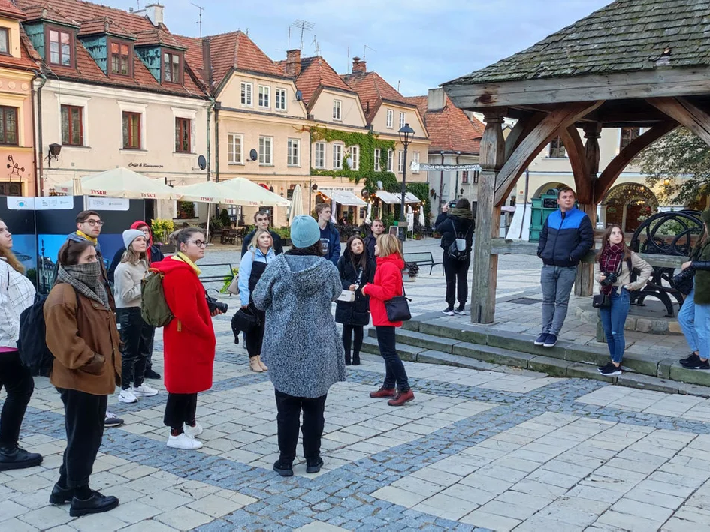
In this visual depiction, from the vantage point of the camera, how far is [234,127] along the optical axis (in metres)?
32.5

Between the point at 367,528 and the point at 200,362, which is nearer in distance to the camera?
the point at 367,528

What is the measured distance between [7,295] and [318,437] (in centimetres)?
231

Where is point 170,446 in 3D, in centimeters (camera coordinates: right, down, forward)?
(-139, 136, 531)

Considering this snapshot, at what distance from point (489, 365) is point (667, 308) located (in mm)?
2841

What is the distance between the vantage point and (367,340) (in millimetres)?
9170

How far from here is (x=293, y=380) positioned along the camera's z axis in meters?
4.57

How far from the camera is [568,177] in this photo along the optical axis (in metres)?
34.6

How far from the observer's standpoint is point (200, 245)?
17.0 ft

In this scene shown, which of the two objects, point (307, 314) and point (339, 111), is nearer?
point (307, 314)

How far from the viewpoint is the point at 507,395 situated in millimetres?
6771

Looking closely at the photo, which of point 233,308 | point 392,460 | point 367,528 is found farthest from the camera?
point 233,308

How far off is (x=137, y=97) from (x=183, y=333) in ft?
83.8

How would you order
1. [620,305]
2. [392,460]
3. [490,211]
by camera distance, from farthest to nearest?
[490,211] → [620,305] → [392,460]

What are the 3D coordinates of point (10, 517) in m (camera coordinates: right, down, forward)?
(-1.98, 1.45, 4.07)

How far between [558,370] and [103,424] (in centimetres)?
493

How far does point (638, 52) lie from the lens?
744 centimetres

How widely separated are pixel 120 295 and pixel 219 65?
2854 centimetres

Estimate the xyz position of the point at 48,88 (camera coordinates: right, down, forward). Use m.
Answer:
(-11.06, -6.43, 25.48)

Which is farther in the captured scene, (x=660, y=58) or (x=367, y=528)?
(x=660, y=58)

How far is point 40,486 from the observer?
4568mm

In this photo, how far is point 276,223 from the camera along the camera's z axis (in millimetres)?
35833

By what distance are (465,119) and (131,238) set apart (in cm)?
4472
